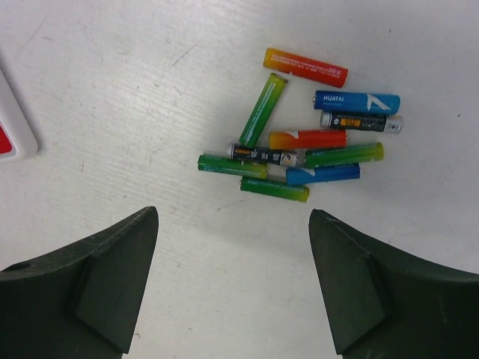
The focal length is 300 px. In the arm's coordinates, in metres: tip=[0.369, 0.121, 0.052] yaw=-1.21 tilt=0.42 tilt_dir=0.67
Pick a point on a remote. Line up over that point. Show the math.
Remote: pixel (19, 143)
Where the gripper would land: (242, 179)
Offset right in the picture ≈ -0.146 m
Offset up in the picture ≈ 0.018 m
Picture right, in the arm's axes = (cos(yaw), sin(yaw)) = (cos(-1.21), sin(-1.21)) = (0.353, -0.936)
Picture up, in the arm's axes = (-sin(yaw), cos(yaw)) = (0.936, 0.353)
Move = offset right × picture right + offset up × picture up = -0.146 × (0.353, -0.936) + 0.018 × (0.936, 0.353) = (-0.035, 0.143) m
Goal = tip + move = (0.369, 0.121) + (-0.035, 0.143) = (0.334, 0.264) m
Length of the move = √((-0.035)² + 0.143²) = 0.147 m
Lined up before moving (within 0.02 m)? 0.147 ≥ 0.02, so no
